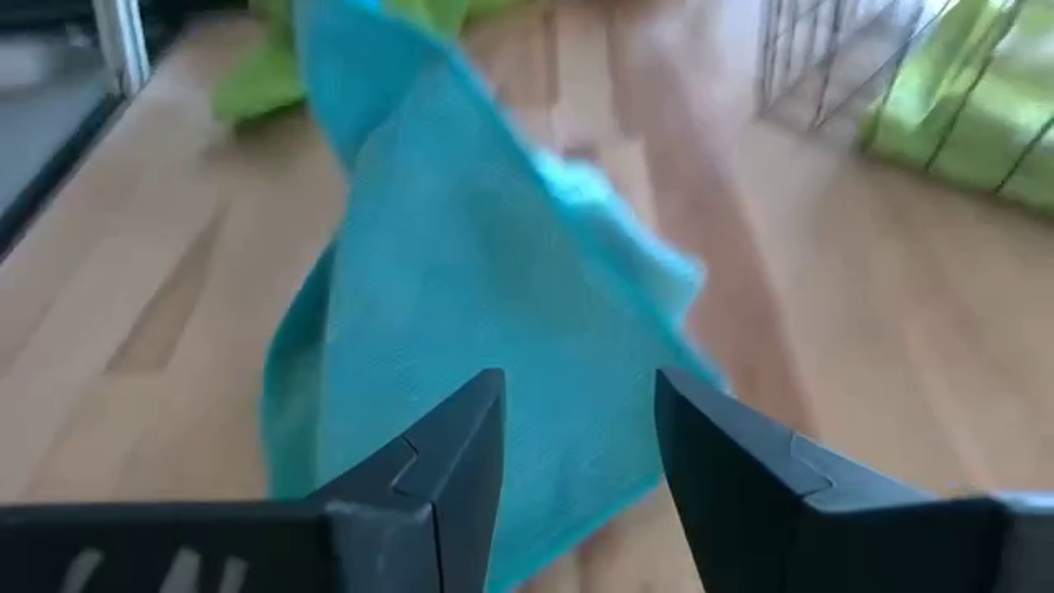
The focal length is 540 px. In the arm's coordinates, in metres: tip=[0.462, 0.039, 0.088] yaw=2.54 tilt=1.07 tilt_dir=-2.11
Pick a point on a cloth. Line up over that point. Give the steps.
Cloth: pixel (990, 42)
Spot straight below the gripper: (596, 518)
Error right in the picture ≈ 0.226 m
Error up in the picture ≈ 0.231 m
Picture right, in the arm's axes = (cos(yaw), sin(yaw)) = (cos(2.54), sin(2.54)) = (-0.824, 0.566)
Picture up, in the arm's axes = (-sin(yaw), cos(yaw)) = (-0.566, -0.824)
Move = error right · picture right + error up · picture up = 0.226 · (-0.824, 0.566) + 0.231 · (-0.566, -0.824) = (-0.317, -0.062) m
Goal = tip + move = (0.462, 0.039) + (-0.317, -0.062) = (0.145, -0.023) m
Length of the move = √((-0.317)² + (-0.062)²) = 0.323 m
Lined up already (within 0.02 m)? 0.323 ≥ 0.02, so no
